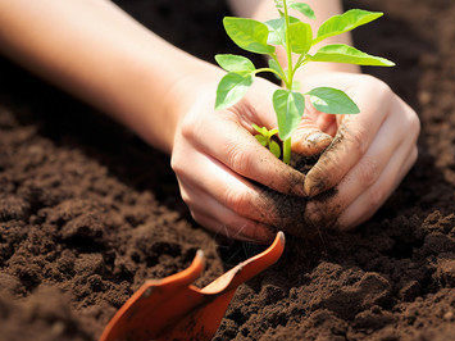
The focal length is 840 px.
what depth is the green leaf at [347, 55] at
20.7 in
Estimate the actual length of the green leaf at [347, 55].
2.0 in
